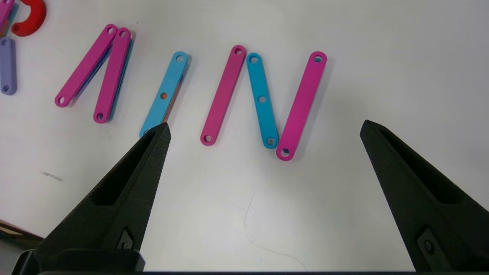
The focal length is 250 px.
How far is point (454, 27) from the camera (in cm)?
27.4
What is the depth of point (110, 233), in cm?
7.1
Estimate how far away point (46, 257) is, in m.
0.062
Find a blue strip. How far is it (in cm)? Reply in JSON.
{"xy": [253, 58], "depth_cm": 30.2}
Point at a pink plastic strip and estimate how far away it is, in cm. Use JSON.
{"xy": [218, 110], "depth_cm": 29.2}
